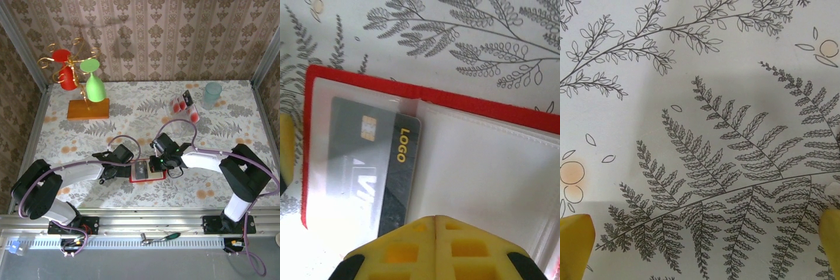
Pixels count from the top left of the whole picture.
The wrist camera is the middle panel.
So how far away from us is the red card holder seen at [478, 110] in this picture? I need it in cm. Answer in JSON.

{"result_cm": 9.4}

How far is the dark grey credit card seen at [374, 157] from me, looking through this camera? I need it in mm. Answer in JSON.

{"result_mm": 117}

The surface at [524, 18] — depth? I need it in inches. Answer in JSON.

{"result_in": 3.2}

